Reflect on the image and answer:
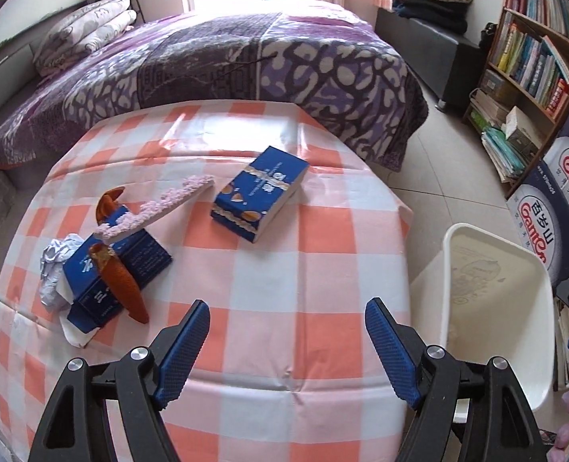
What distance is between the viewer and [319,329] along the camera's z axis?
186 mm

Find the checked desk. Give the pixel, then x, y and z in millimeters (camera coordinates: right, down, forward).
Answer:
(321,231), at (35, 1, 235)

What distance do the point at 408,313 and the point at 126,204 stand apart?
33.0 cm

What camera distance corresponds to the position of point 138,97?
0.40 m

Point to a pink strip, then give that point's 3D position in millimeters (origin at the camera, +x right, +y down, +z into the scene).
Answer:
(161, 210), at (-116, -21, 212)

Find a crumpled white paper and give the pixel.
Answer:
(53,267)

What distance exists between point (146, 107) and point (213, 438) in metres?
0.56

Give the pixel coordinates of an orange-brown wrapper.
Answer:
[121, 279]

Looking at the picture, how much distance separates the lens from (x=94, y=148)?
12.72 inches

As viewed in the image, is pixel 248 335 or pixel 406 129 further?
pixel 406 129

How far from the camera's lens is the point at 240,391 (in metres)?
0.16

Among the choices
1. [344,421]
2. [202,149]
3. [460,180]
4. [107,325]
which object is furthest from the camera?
[460,180]

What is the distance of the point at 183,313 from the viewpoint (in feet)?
0.63

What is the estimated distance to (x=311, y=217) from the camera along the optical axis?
0.803ft

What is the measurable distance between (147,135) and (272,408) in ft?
1.28

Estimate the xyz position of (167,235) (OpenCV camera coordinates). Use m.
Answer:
(-0.121, 0.003, 0.234)

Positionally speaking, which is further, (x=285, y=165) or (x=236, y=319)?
(x=285, y=165)

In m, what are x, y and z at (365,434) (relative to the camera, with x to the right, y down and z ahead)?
(0.063, 0.158, 0.136)

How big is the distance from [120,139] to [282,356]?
15.96 inches

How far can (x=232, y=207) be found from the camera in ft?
0.75

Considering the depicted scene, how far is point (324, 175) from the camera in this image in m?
0.28
